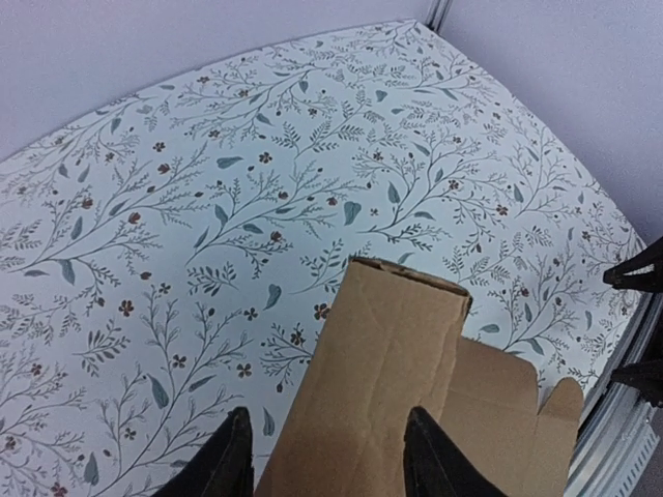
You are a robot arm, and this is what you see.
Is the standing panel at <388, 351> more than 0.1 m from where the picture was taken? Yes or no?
yes

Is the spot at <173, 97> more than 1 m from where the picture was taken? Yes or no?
no

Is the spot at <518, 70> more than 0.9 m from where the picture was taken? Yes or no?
no

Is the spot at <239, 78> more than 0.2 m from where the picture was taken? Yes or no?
yes

